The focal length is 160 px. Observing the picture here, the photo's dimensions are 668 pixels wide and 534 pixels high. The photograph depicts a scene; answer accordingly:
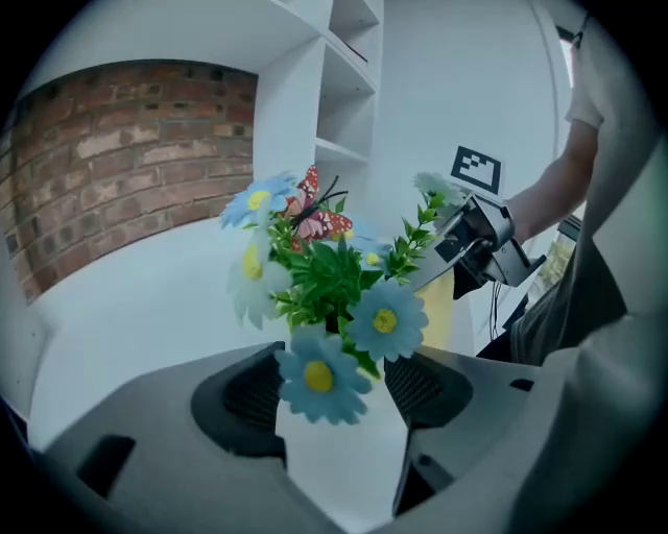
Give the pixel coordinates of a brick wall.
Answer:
[125,145]

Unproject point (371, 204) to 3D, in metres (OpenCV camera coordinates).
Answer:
(0.127, -0.214, 0.530)

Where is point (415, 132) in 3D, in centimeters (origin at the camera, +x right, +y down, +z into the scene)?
(24.1, -39.5, 35.7)

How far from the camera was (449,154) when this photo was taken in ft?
1.097

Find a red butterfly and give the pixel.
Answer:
(319, 217)

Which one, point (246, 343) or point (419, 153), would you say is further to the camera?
point (419, 153)

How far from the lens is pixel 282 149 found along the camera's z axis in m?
0.306

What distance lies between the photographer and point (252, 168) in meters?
0.452

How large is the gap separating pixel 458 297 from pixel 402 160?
1.444ft

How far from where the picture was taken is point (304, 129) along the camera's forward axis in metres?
0.257

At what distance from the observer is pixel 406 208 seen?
472 millimetres

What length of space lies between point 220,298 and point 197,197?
346 mm

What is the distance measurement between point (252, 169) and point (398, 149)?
0.481 metres

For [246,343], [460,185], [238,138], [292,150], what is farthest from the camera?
[238,138]

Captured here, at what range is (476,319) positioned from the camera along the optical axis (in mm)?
228

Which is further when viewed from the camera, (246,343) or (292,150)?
(292,150)

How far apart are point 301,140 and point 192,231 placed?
1.138 ft

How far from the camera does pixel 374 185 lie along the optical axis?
1.620 feet

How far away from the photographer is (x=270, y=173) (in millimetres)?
356
